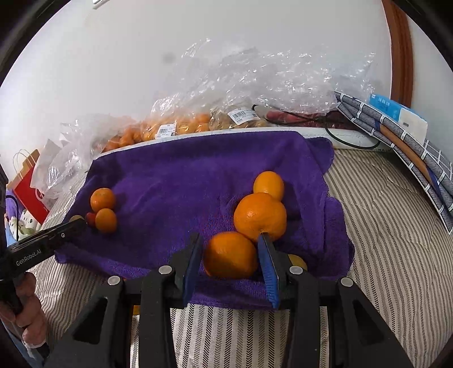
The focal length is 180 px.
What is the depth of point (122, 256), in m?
0.154
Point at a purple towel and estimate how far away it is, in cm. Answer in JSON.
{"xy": [184, 175], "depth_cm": 23.8}
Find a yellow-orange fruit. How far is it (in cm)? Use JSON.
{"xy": [269, 184], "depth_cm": 16.2}
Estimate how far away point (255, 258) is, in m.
0.114
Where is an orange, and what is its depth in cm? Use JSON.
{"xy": [231, 255], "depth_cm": 10.8}
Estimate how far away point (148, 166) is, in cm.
27.0
